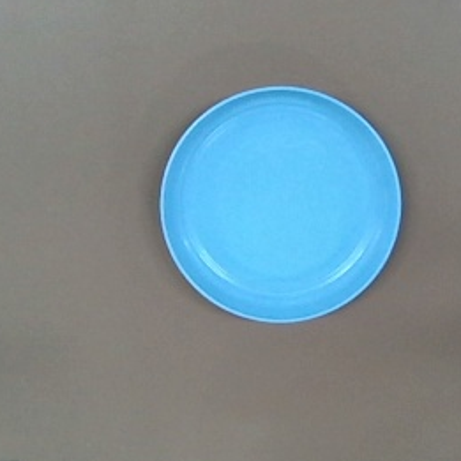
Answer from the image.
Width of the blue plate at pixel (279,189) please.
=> 199 mm, roughly.
